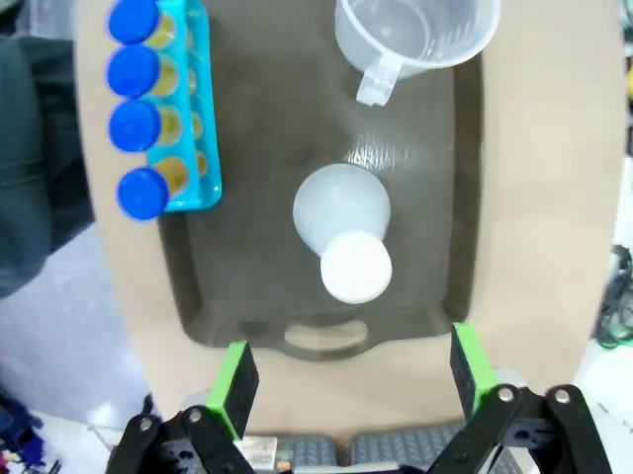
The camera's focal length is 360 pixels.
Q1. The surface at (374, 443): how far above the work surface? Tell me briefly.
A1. Its height is 1.0 inches.

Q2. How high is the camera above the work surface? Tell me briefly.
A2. The camera is at 12.5 inches.

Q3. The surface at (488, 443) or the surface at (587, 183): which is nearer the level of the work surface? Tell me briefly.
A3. The surface at (587, 183) is lower.

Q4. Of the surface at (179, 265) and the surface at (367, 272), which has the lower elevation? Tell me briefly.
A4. It's the surface at (179, 265).

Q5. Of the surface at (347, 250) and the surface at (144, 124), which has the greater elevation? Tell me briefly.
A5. The surface at (347, 250) is higher.

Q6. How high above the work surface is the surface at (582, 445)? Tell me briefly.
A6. It's 10.8 inches up.

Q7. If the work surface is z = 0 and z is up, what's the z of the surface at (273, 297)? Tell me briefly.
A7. It's 0.0 inches up.

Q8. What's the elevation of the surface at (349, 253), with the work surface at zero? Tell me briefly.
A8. It's 5.6 inches up.

